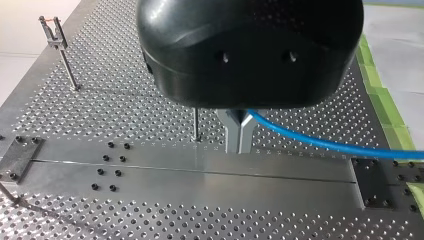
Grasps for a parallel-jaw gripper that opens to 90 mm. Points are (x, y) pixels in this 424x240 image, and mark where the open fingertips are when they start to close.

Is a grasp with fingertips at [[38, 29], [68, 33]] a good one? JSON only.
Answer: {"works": true}

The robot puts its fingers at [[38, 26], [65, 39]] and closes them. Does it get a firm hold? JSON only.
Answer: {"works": true}

